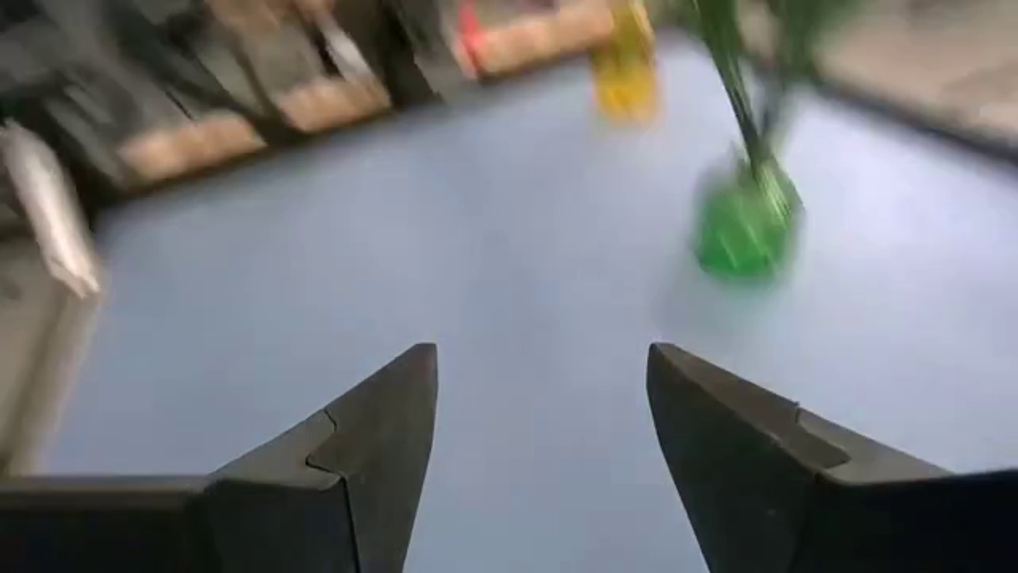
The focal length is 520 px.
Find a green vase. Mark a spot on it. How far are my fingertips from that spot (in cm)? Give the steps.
Where the fingertips would meet: at (556, 369), depth ≈ 10.9 cm
Green vase: at (751, 212), depth ≈ 32.2 cm
Ahead = object depth − fingertip depth = 32.2 − 10.9 = 21.3 cm
Right of the fingertips ≈ 14.3 cm
Down from the fingertips ≈ -6.1 cm
Total distance = √(ahead² + right² + down²) = √(21.3² + 14.3² + (-6.1)²) = 26.4 cm
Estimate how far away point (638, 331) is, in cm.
34.4
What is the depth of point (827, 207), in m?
0.410
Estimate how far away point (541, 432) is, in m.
0.299
